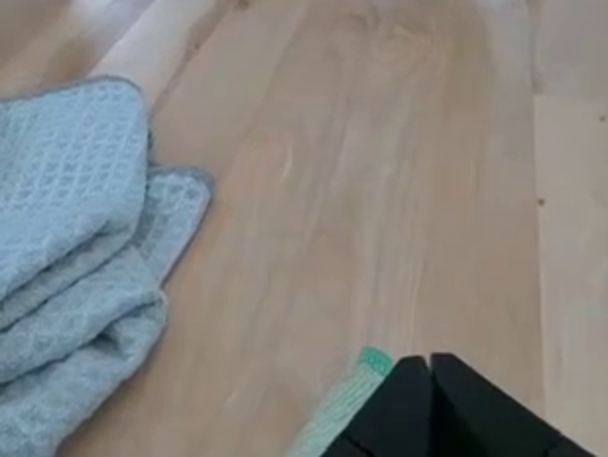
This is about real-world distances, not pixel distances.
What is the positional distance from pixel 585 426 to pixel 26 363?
0.176 meters

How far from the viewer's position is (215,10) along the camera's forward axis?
40.7 centimetres

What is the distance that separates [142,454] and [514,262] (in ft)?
0.511

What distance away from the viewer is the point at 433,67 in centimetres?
36.2

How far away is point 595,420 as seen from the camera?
0.198 meters

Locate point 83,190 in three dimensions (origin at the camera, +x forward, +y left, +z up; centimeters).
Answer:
(24.7, 8.1, 1.4)

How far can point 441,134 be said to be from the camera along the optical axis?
31.5cm

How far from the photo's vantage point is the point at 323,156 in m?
0.302

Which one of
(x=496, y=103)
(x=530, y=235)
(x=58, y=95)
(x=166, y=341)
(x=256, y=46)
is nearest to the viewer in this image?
(x=166, y=341)

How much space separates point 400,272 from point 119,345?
0.106 meters

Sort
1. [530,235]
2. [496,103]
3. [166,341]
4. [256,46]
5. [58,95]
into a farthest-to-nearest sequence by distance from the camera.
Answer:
[256,46], [496,103], [58,95], [530,235], [166,341]

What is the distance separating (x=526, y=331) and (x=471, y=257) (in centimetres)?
4.1

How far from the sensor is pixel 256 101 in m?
0.335

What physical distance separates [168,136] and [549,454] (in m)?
0.270

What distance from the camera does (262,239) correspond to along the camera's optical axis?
261 millimetres

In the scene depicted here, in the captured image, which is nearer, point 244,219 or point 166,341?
point 166,341

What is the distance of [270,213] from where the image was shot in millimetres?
272

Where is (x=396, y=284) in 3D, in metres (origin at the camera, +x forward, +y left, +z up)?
(0.243, -0.036, -0.022)

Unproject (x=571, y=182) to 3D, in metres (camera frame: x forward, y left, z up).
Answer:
(0.288, -0.125, 0.022)

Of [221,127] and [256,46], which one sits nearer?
[221,127]

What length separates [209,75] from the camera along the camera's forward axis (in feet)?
1.152

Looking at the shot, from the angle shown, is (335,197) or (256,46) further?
(256,46)

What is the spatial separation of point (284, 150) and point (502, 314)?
13.0 cm
